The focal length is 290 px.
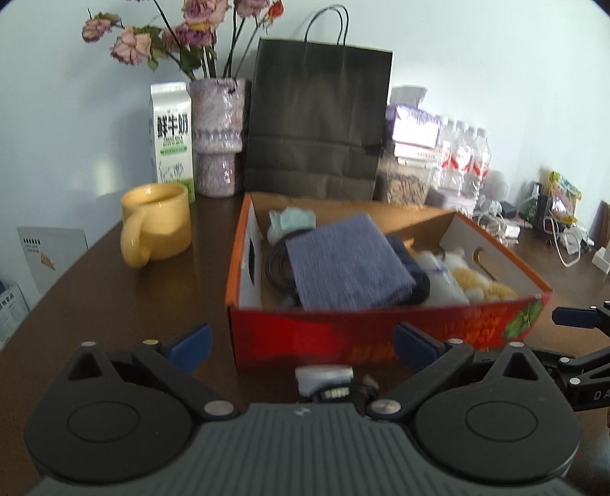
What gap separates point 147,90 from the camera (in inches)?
20.64

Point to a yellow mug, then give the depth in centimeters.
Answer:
(156, 221), 31.0 centimeters

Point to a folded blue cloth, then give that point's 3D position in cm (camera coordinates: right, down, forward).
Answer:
(347, 263), at (3.9, 0.7, 25.4)

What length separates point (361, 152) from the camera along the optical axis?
51.2 centimetres

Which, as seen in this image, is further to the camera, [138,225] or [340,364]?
[138,225]

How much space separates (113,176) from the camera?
0.63 m

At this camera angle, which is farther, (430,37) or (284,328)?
(430,37)

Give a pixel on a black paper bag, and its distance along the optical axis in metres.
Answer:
(316, 122), 0.494 metres

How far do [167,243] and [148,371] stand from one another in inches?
11.60

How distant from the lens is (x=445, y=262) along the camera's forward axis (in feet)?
0.98

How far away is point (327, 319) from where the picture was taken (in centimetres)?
18.2

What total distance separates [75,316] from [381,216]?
1.367 feet

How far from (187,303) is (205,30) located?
1.341ft

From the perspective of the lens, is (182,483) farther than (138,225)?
No

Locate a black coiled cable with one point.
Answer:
[275, 267]

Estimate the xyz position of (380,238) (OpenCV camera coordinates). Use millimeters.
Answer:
(74, -16, 267)

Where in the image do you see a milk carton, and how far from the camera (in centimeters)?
[171, 133], 43.6 centimeters

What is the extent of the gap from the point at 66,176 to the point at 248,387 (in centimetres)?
85.7

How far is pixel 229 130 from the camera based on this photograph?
0.49 metres

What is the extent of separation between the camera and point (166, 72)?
507mm

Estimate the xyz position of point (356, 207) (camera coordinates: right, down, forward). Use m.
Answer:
(0.074, -0.065, 0.388)

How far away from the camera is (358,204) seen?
1.266ft
